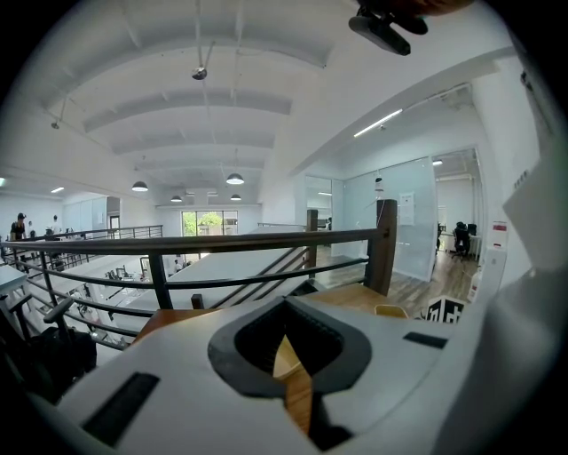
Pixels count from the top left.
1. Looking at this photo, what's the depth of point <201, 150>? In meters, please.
The camera is 3.83 m from point <201, 150>.
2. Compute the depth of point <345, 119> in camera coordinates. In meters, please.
Close to 1.26 m.
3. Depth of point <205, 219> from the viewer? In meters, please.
4.94 m, roughly.
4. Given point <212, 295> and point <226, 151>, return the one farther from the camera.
Point <226, 151> sits farther back.
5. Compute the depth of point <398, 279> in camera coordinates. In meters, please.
2.14 m.
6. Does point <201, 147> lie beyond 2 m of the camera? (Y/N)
Y
